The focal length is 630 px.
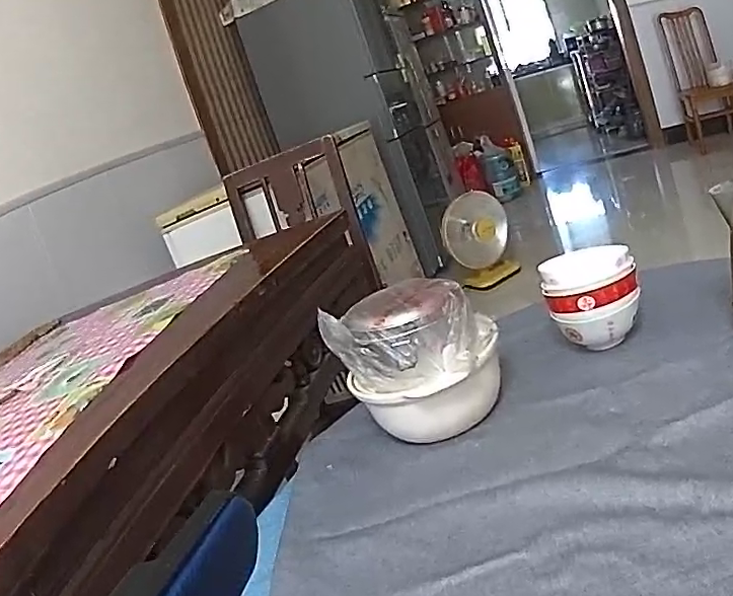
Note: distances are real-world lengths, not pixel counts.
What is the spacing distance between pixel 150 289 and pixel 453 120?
12.377ft

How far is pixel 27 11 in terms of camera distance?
5.678ft

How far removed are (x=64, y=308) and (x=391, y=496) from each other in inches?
57.39

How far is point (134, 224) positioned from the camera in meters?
2.123

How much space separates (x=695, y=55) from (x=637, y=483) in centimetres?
447.8

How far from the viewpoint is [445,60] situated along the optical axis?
14.904 ft

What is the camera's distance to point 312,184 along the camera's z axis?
1.835 metres

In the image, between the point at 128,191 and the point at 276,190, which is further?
the point at 128,191

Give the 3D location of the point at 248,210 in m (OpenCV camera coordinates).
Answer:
(-0.369, -0.267, 1.898)

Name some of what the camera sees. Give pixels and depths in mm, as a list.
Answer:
- white pot [431, 391]: 638 mm
- dark wooden sideboard [101, 437]: 527 mm

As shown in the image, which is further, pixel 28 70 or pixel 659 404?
pixel 28 70

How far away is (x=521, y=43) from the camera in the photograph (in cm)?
458.8

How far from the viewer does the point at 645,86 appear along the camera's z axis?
4219 millimetres

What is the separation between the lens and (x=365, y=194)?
2533mm

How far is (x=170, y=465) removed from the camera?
60.5 centimetres

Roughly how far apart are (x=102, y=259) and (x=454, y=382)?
1.626 metres

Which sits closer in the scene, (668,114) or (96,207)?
(96,207)

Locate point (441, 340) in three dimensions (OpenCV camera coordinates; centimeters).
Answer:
(7.9, 4.4, 65.3)
